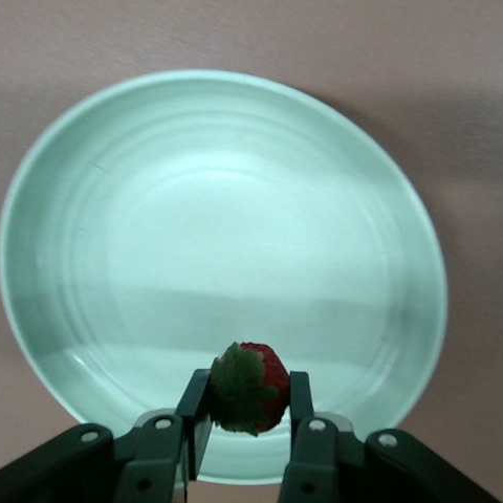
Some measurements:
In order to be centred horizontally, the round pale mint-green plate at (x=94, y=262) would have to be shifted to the right.
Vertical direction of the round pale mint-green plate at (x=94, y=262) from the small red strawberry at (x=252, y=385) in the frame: up
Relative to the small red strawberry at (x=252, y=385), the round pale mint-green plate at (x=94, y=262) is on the left in the image.
